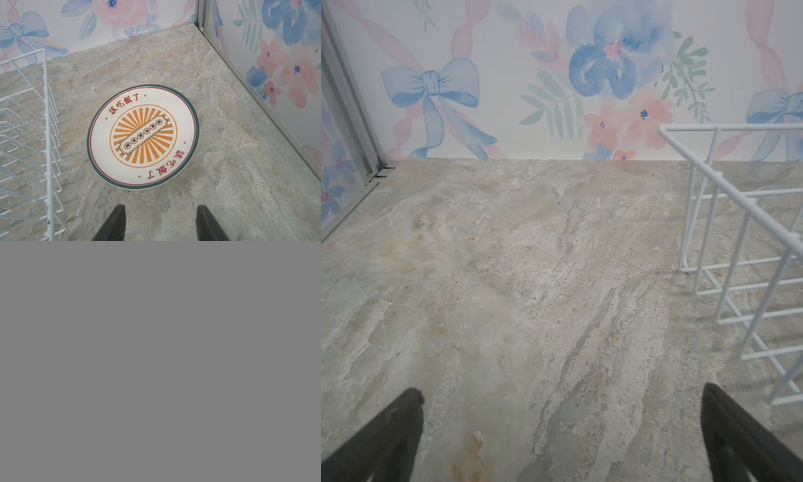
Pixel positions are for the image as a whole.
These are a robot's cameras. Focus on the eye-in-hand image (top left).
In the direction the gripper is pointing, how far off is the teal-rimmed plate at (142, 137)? 167 millimetres
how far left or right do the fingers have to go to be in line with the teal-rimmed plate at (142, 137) Left 27 millimetres
